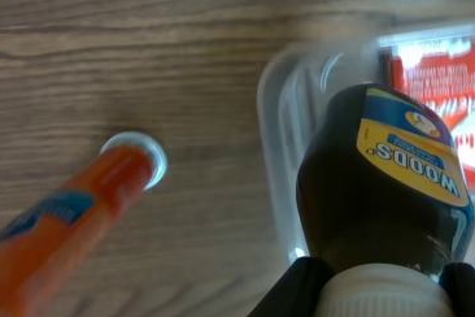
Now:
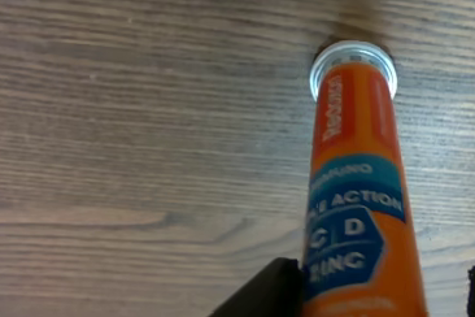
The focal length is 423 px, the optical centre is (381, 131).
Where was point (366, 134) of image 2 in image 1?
[80, 184]
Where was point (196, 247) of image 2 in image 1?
out of view
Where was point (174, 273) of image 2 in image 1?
out of view
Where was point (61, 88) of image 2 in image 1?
out of view
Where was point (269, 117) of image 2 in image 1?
hidden
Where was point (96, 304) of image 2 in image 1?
out of view
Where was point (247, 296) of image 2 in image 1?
on the gripper
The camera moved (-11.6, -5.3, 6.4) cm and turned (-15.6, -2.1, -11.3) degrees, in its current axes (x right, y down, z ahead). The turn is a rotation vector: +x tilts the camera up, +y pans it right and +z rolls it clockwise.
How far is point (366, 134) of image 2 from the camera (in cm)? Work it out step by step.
Match in image 1: (80, 184)
Lens distortion: too large to triangulate
Depth: about 11.7 cm
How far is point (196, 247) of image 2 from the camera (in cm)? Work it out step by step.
Match in image 1: out of view, so can't triangulate
Depth: about 23.1 cm
